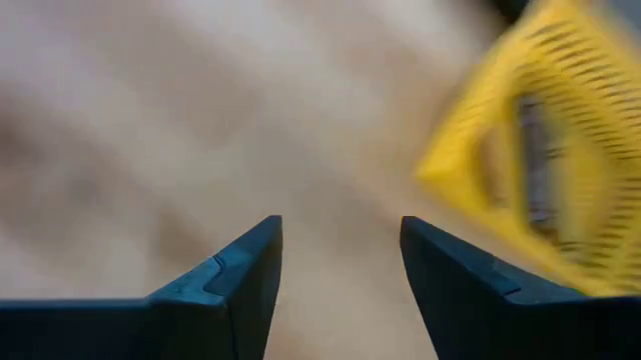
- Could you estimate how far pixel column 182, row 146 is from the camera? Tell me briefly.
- 0.167 m from the camera.
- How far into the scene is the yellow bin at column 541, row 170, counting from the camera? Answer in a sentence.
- I'd estimate 0.204 m.
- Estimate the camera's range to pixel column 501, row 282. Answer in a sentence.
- I'd estimate 0.065 m.
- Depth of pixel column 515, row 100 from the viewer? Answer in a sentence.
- The depth is 0.202 m.
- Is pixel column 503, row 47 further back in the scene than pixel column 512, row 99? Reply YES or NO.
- NO.
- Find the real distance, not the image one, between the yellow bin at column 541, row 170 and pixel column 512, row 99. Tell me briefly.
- About 0.048 m, straight-line.
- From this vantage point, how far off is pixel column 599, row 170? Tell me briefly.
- About 0.215 m from the camera.
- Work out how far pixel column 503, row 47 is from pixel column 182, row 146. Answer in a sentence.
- It's about 0.169 m.
